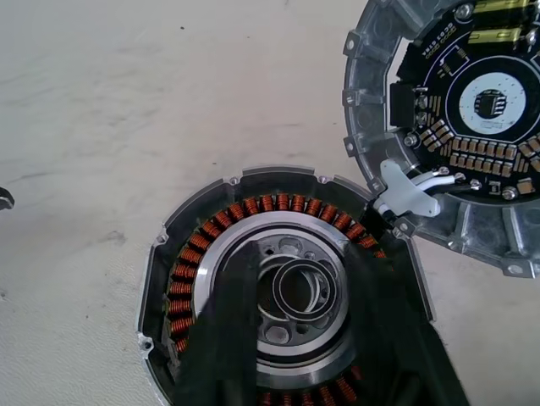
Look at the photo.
1. Is the camera more than 20 cm away from the surface at (x=299, y=229)?
no
2. Distance between the copper windings at (x=190, y=253) and the surface at (x=465, y=197) please
I'd say 9.0 cm.
3. what's the real distance the surface at (x=515, y=233) to the surface at (x=34, y=100)
Around 24.3 cm.
4. Order the surface at (x=515, y=233) and the copper windings at (x=190, y=253) by distance to the camera: which is closest?
The surface at (x=515, y=233) is in front.
5. Which is more close to camera, the surface at (x=201, y=95) or the surface at (x=61, y=205)?
The surface at (x=61, y=205), it seems.
6. How far does the camera sit from the surface at (x=34, y=100)?
Roughly 19.5 cm from the viewpoint.
